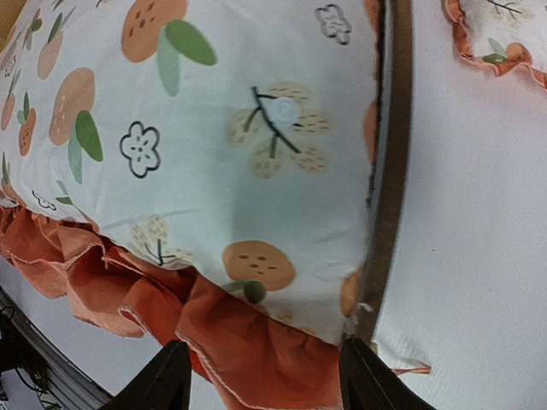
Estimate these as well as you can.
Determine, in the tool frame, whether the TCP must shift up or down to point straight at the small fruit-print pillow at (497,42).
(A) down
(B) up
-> (B)
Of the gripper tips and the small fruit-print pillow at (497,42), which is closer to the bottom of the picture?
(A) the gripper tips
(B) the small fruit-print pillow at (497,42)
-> (A)
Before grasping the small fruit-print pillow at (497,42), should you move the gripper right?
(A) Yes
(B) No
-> (A)
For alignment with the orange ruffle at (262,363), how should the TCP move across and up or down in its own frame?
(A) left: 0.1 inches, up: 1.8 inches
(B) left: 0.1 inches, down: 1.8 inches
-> (B)
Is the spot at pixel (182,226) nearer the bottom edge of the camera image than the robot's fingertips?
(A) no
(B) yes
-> (A)
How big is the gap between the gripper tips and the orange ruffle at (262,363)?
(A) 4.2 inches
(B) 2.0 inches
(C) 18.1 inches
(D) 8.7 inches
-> (B)
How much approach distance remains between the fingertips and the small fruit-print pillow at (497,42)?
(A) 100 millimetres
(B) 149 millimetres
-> (B)
